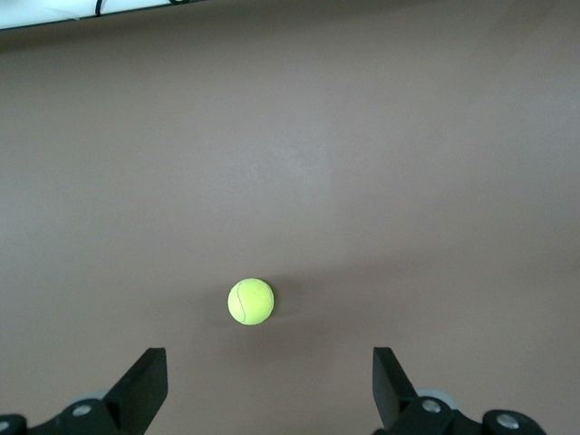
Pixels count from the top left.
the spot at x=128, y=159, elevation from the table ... 0.0 centimeters
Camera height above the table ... 54.0 centimeters
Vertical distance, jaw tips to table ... 37.7 centimeters
